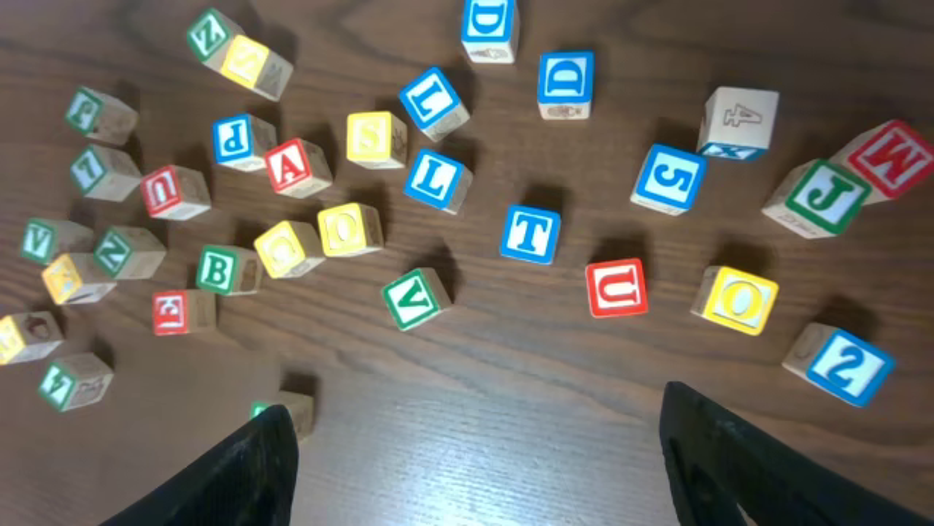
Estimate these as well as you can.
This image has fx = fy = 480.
The red-lettered cube at column 618, row 297, compared to the yellow block at column 248, row 53, appears on the right side in the image.
In the frame, the yellow-faced cube at column 737, row 294 relative to the yellow block at column 248, row 53 is on the right.
The vertical direction in the picture that takes the red-lettered cube at column 618, row 297 to the yellow block at column 248, row 53 is up.
